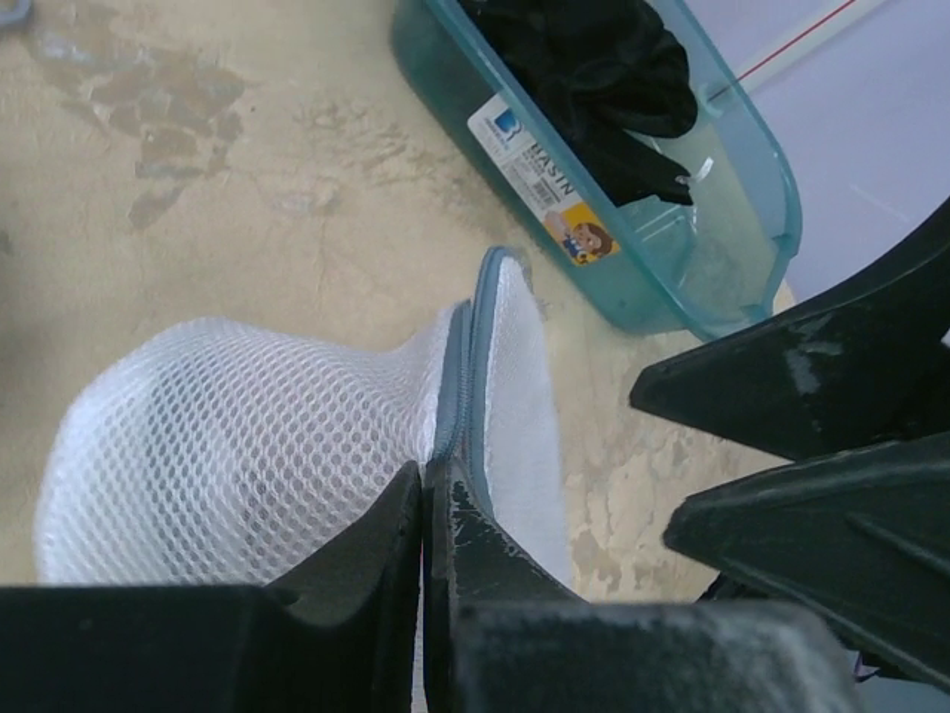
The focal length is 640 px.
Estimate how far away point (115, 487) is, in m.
0.180
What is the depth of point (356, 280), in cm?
37.4
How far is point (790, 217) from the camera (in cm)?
52.8
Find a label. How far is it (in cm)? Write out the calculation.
Pixel: (539, 181)
Edges: (480, 109), (600, 258)
Size in pixels = √((600 - 480)² + (258 - 109)²) = 191 px
Physical size ≈ 12.4 cm
Depth = focal length × physical size / size in pixels = 640 × 12.4 / 191 = 41.5 cm
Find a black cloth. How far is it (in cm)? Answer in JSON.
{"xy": [591, 52], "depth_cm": 46.4}
